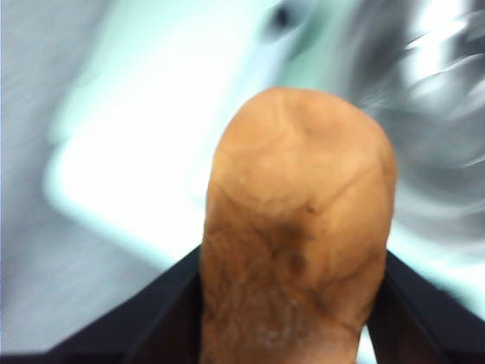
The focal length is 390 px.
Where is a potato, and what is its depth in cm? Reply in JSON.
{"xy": [296, 226], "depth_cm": 8.5}
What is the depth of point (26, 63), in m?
0.42
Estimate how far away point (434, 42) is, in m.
0.23
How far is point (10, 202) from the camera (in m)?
0.41
